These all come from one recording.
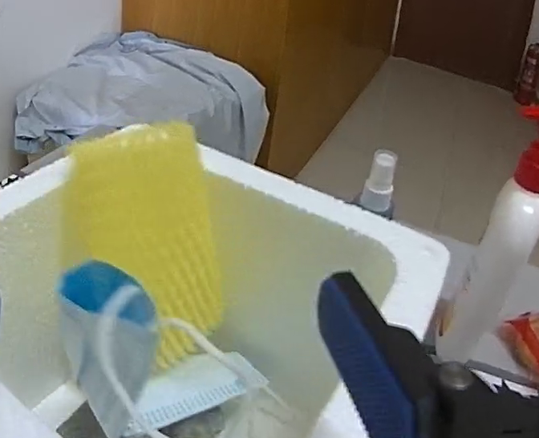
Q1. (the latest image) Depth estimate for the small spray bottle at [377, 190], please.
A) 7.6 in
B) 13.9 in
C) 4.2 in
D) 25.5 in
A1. B

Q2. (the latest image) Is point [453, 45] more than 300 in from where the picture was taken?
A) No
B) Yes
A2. A

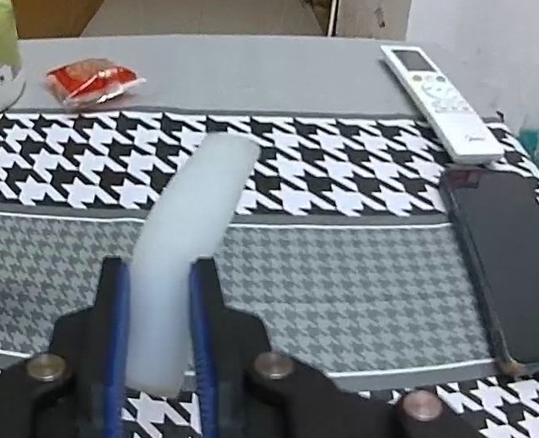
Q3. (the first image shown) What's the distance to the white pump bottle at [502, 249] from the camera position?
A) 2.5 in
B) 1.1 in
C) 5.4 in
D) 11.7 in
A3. D

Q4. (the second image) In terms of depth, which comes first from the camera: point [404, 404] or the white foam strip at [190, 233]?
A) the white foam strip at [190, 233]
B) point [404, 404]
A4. B

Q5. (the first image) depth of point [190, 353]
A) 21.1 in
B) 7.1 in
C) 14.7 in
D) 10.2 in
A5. D

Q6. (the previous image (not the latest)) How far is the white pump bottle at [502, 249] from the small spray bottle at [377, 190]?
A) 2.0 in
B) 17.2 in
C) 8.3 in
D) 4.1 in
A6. D

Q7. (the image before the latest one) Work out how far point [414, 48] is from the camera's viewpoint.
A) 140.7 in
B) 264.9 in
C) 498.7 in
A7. A

